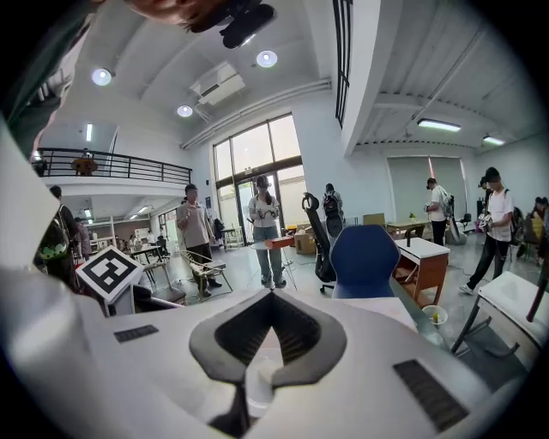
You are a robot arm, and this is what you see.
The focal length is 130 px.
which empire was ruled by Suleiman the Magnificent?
The Ottoman Empire
Straight-line distance, the surface at (210, 150) to the surface at (363, 287) (m)? Tell me briefly.
Approximately 5.94 m.
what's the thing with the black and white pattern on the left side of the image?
A square fiducial marker
How much greater is the camera distance to the surface at (296, 183) than to the blue chair at pixel (364, 256) (m)? Tell me briefly.
By about 3.07 m.
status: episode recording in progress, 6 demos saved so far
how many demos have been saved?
6 demos have been saved so far.
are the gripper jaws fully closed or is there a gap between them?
There's a gap between the jaws.
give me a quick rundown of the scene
It's a fisheye view from a gripper inside a bright, high-ceilinged room with tall windows at the back and a railed upper level on the left. Several people are standing around among chairs and tables. The gripper's dark jaws are in the foreground.
